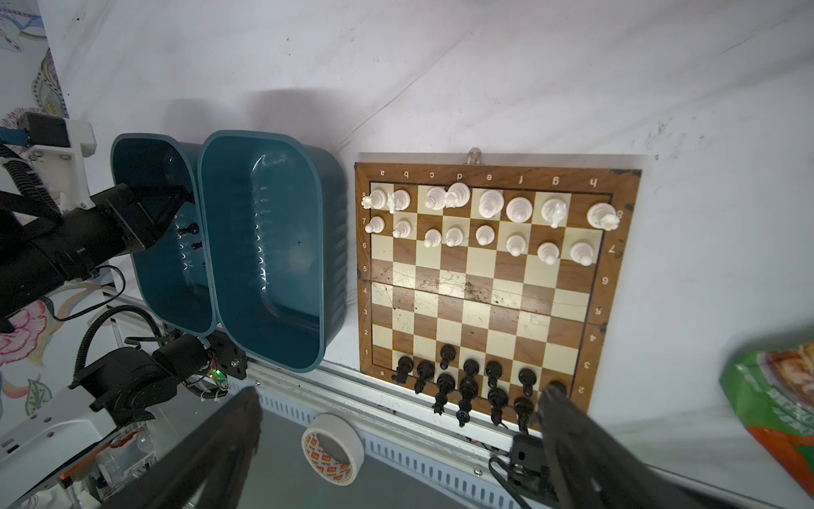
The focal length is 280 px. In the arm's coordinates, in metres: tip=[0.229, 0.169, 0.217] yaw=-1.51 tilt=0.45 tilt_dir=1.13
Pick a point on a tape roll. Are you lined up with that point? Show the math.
Tape roll: pixel (329, 463)
Going straight down, the gripper lands at: (474, 249)
Offset right in the picture ≈ -0.194 m
Offset up in the picture ≈ -0.345 m
Picture right, in the arm's axes = (cos(yaw), sin(yaw)) = (cos(-1.51), sin(-1.51)) = (0.061, -0.998)
Picture up, in the arm's axes = (-sin(yaw), cos(yaw)) = (0.998, 0.061)
Move = offset right * picture right + offset up * picture up = -0.194 * (0.061, -0.998) + (-0.345) * (0.998, 0.061) = (-0.356, 0.173) m
Goal = tip + move = (0.229, 0.169) + (-0.356, 0.173) = (-0.127, 0.342) m
Distance to move = sqrt((-0.356)^2 + 0.173^2) = 0.396 m
Lined up (within 0.02 m)? 0.396 >= 0.02, so no
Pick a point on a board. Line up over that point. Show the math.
Board: pixel (518, 311)
Going straight down, the gripper lands at: (474, 249)
Offset right in the picture ≈ 0.044 m
Offset up in the picture ≈ -0.051 m
Picture right, in the arm's axes = (cos(yaw), sin(yaw)) = (cos(-1.51), sin(-1.51)) = (0.061, -0.998)
Picture up, in the arm's axes = (-sin(yaw), cos(yaw)) = (0.998, 0.061)
Move = offset right * picture right + offset up * picture up = 0.044 * (0.061, -0.998) + (-0.051) * (0.998, 0.061) = (-0.048, -0.047) m
Goal = tip + move = (0.229, 0.169) + (-0.048, -0.047) = (0.181, 0.122) m
Distance to move = sqrt((-0.048)^2 + (-0.047)^2) = 0.067 m
Lined up before the move (within 0.02 m)? 0.067 >= 0.02, so no
